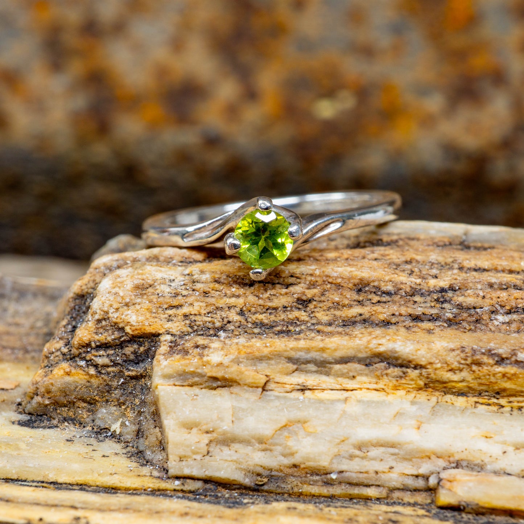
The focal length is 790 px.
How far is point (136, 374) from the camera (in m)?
0.058
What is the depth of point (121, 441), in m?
0.058
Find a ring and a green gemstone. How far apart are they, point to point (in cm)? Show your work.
Ring: at (269, 224), depth ~ 6.0 cm
Green gemstone: at (263, 239), depth ~ 6.0 cm
Offset in the image plane ~ 0.1 cm
Depth offset = 6.0 - 6.0 = 0.0 cm
Distance = sqrt(offset in the image plane**2 + depth offset**2) = sqrt(0.1**2 + 0.0**2) = 0.1 cm
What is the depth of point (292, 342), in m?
0.057
